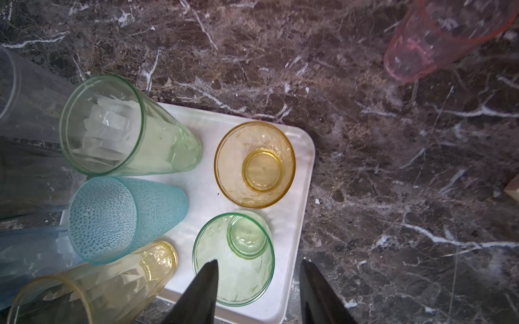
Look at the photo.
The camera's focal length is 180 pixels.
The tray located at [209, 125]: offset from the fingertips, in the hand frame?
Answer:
7.7 cm left / 1.4 cm up / 22.2 cm forward.
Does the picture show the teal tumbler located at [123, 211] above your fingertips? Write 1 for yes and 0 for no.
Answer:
1.
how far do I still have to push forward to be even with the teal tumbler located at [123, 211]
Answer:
7.3 cm.
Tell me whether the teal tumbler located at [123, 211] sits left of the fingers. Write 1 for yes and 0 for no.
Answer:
1
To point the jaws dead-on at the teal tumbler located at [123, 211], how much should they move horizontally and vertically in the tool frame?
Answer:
12.7 cm left / 2.4 cm down.
